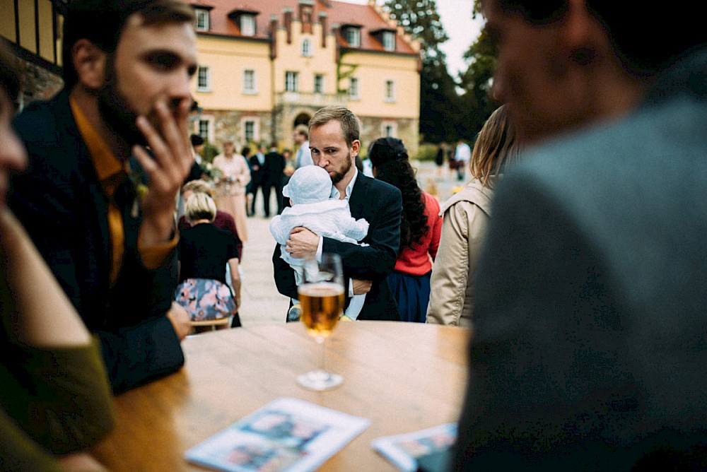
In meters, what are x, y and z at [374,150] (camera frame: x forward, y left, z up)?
(3.94, -0.14, 0.59)

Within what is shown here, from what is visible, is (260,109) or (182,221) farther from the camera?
(260,109)

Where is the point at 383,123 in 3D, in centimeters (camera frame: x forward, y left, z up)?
(3597, -187, 704)

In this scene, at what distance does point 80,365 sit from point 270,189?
41.5ft

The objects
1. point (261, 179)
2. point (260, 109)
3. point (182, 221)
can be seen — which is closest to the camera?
point (182, 221)

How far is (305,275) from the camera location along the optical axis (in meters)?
1.52

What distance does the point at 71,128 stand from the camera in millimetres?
992

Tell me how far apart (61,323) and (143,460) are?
1.36 ft

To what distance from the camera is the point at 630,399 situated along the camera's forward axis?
543 millimetres

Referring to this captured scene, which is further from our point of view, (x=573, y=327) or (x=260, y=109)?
(x=260, y=109)

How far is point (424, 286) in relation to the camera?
3691 millimetres

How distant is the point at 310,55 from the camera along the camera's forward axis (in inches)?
1294

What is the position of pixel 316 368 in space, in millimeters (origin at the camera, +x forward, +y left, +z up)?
(1515, 98, -348)

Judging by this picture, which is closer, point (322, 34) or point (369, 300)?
point (369, 300)

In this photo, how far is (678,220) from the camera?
0.52 metres

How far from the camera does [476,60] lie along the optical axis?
28.0 meters

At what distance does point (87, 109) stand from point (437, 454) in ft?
2.71

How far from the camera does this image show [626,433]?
1.83ft

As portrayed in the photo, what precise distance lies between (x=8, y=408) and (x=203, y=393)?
63 cm

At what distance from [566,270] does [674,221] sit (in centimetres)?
11

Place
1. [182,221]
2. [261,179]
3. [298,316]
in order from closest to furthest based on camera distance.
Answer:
[298,316], [182,221], [261,179]

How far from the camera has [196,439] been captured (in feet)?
3.65

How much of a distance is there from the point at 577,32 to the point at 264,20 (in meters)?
35.0
